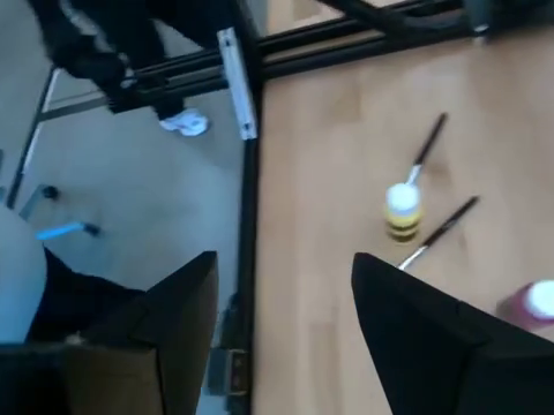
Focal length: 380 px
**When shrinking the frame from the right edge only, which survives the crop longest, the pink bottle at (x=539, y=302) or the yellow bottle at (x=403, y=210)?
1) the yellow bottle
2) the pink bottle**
1

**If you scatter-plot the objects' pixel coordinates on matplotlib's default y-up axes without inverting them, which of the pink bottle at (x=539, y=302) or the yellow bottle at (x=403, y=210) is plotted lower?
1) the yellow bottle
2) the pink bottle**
1

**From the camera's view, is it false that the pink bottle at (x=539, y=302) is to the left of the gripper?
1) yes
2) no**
1

